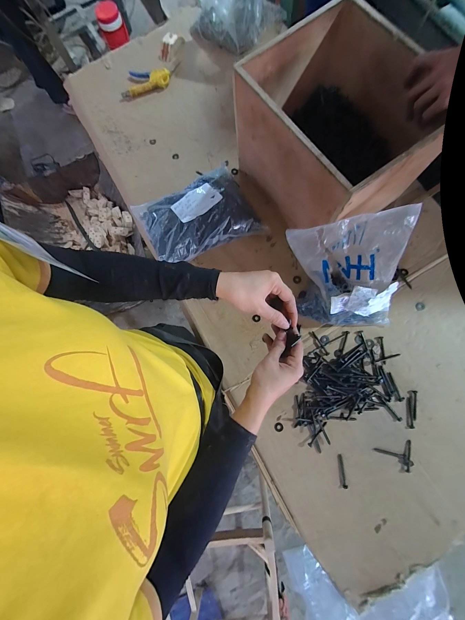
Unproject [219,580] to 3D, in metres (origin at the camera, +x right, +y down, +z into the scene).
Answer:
(-0.062, 1.275, 1.124)

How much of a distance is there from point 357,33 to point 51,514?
774 mm

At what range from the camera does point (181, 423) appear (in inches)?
11.54

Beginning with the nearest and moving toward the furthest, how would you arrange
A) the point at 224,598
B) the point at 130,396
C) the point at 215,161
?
the point at 130,396 → the point at 215,161 → the point at 224,598

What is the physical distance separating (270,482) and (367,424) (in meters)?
0.240

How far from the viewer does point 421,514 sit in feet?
1.565

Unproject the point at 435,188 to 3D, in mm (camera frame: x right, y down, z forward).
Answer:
(495, -295, 581)

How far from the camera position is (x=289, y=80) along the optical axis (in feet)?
1.627

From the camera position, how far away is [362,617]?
1.494 feet

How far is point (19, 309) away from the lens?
6.64 inches

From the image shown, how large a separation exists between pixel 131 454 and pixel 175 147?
768 mm

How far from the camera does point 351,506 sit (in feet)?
1.589

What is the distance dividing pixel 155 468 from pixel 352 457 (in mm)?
479

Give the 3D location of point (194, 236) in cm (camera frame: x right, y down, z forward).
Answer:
(-8.9, -17.4, 56.3)

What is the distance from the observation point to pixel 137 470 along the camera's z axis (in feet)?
0.600

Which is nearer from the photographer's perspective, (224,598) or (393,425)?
(393,425)

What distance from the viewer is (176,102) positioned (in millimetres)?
711

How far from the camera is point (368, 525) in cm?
47.9

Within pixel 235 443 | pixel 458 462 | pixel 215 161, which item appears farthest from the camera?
pixel 215 161

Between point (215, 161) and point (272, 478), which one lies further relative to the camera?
point (215, 161)

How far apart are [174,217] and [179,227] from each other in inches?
1.12

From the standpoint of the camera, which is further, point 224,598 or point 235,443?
point 224,598

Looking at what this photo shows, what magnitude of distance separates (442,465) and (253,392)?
46.5 centimetres
